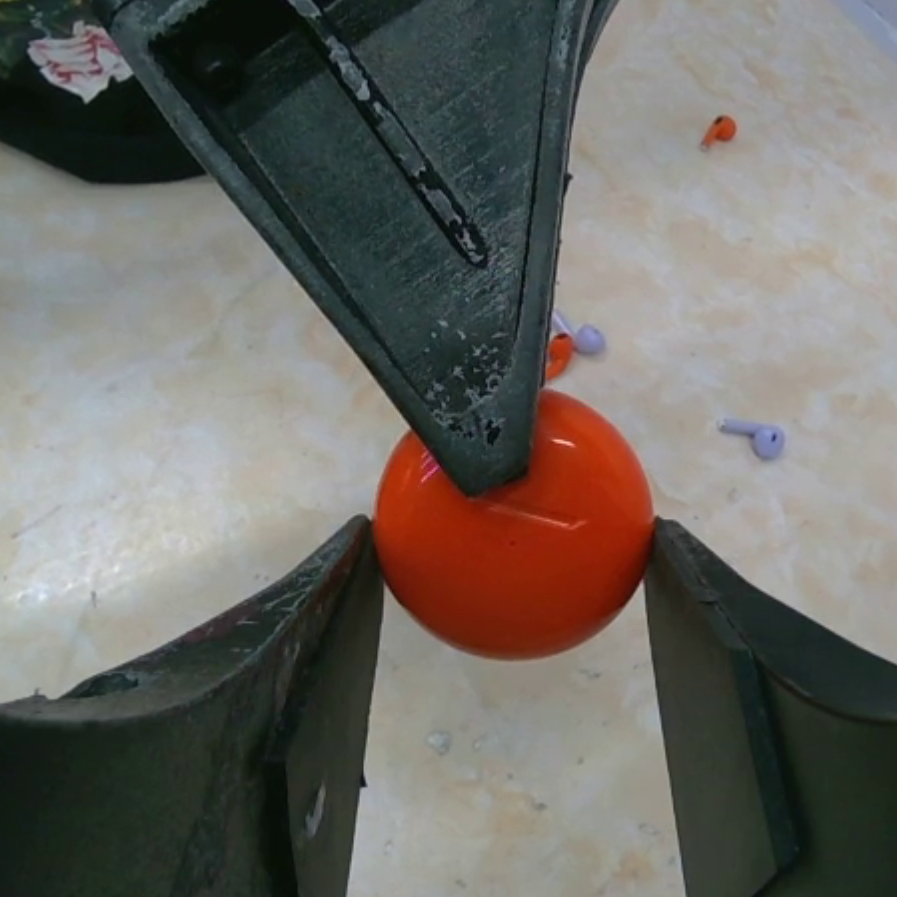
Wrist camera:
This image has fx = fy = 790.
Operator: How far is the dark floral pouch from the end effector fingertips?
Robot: About 385 mm
